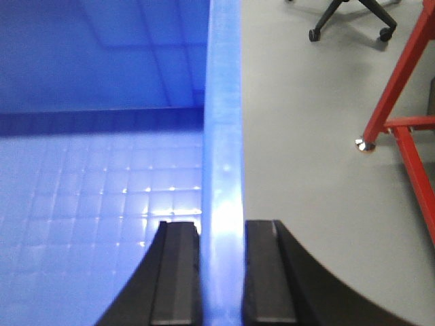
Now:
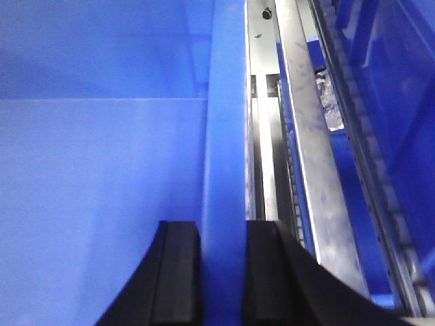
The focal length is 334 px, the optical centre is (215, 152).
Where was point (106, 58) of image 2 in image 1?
[110, 69]
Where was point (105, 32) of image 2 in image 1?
[109, 45]
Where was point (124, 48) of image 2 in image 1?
[127, 60]
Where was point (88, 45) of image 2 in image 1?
[92, 57]
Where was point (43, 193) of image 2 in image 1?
[50, 199]
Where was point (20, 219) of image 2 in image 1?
[29, 223]
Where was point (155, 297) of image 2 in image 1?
on the gripper
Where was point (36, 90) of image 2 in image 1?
[42, 98]
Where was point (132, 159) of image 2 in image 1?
[136, 166]
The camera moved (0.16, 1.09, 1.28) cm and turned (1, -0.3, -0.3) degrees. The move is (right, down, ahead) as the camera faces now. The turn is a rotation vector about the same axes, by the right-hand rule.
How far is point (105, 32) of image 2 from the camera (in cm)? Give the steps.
Match in image 1: (109, 45)
Lens distortion: small
With the camera's turn undone = (109, 45) rotated by (-1, 0.3, 0.3) degrees = (112, 51)
Parallax in y = 51 - 32 = 19 px
Pixels from centre = 51 - 152 = -101 px
Depth = (focal length × move down - pixels from centre × move ahead) / parallax = (334 × 1.09 - (-101) × 1.28) / 19 = (364.06 - (-129.28)) / 19 = 493.34 / 19 = 26.0 cm
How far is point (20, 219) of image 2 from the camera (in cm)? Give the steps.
Match in image 1: (29, 223)
Lens distortion: small
With the camera's turn undone = (29, 223) rotated by (-1, 0.3, 0.3) degrees = (30, 228)
Parallax in x = 30 - 20 = 10 px
Pixels from centre = 30 - 215 = -185 px
Depth = (focal length × move right - pixels from centre × move ahead) / parallax = (334 × 0.16 - (-185) × 1.28) / 10 = (53.44 - (-236.8)) / 10 = 290.24 / 10 = 29.0 cm
